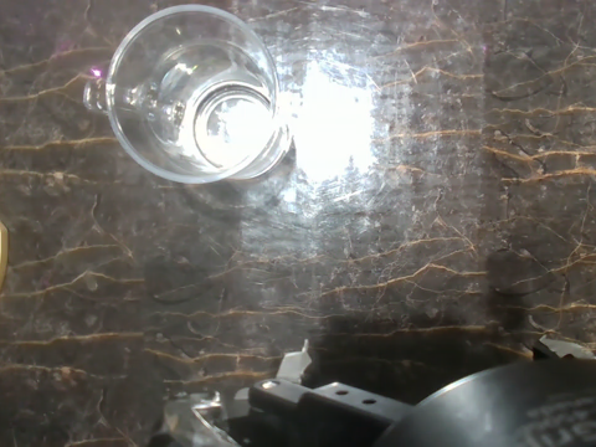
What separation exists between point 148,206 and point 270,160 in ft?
0.311

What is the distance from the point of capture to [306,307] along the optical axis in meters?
0.424

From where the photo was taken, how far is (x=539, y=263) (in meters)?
0.422

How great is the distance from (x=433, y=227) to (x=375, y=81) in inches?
4.60

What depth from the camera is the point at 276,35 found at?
0.407m

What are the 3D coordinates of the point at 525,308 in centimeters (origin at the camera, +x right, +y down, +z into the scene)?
(17.5, 6.5, 42.6)

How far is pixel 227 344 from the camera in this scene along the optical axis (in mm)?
426

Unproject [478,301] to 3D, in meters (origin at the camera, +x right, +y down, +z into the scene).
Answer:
(0.138, 0.059, 0.425)

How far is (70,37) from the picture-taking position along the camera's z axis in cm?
40.6

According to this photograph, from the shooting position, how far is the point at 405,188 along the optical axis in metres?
0.416

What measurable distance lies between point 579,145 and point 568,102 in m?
0.034

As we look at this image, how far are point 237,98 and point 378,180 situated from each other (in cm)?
11.9

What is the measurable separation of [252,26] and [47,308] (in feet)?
0.830

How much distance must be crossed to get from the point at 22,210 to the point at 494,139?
34.8 cm

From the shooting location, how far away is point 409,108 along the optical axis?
16.19 inches

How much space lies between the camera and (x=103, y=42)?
1.334 ft

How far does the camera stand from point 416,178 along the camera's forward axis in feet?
1.364

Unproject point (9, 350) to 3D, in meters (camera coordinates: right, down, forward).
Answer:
(-0.211, 0.093, 0.424)
